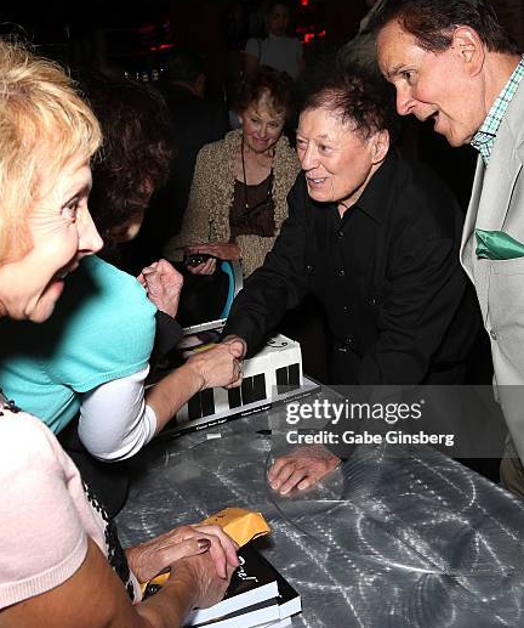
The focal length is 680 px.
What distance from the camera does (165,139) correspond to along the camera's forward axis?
1612mm

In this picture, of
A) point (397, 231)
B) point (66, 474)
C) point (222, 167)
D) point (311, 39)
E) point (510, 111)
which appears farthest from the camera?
point (311, 39)

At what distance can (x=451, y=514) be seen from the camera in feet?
4.71

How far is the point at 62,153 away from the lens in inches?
34.1

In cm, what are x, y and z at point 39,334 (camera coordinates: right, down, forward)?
(-39, 4, 120)

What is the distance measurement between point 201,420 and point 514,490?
1.06 m

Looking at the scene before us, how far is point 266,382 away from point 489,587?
0.82 m

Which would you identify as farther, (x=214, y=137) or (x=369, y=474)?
(x=214, y=137)

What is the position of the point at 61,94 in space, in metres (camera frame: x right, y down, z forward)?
(-0.27, -0.29, 0.90)

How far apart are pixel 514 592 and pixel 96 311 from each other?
90 cm

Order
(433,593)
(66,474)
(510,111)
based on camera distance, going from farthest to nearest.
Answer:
(510,111), (433,593), (66,474)

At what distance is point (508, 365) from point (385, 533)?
55cm

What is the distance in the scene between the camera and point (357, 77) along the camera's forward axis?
6.76 ft

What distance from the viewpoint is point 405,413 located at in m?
2.01

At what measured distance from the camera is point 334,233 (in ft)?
7.45

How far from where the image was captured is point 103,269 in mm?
1297

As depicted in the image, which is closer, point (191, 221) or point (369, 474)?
point (369, 474)

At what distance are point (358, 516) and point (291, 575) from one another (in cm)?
22

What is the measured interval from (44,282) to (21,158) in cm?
17

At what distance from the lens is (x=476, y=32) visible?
1.61 m

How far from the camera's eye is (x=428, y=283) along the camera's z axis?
2023 mm

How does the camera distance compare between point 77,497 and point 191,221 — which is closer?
point 77,497

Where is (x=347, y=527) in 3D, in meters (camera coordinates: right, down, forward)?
(0.18, 0.44, 1.42)
